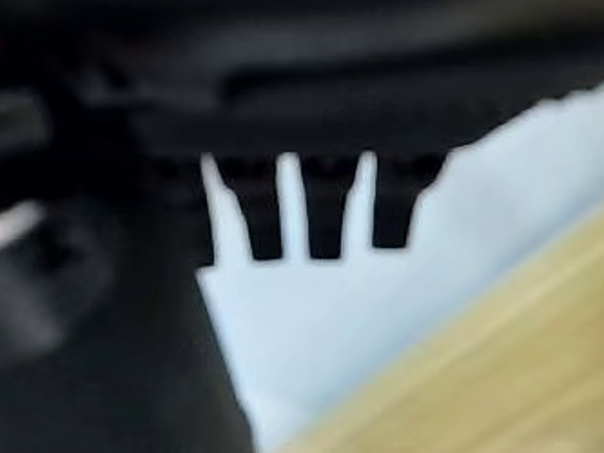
<question>Report the depth value at the point at (271, 173). (in centimetres) No need to be exact.</question>
<answer>About 11cm.</answer>
<question>What distance separates the point at (146, 258) from the point at (271, 173)? (in centimetres) No need to be exact.</question>
<answer>About 5cm.</answer>
<question>How far from the camera would you say the point at (196, 365) is? (in centimetres) No need to be exact.</question>
<answer>About 7cm.</answer>
<question>The point at (196, 383) — depth? (in centimetres) No need to be exact.</question>
<answer>About 7cm.</answer>
<question>How far does the camera sit from the point at (156, 363)? (in centimetres) No need to be exact.</question>
<answer>About 7cm.</answer>
<question>From the point at (233, 433), how far is the point at (410, 205)? (in centimetres) No need to be exact.</question>
<answer>About 6cm.</answer>
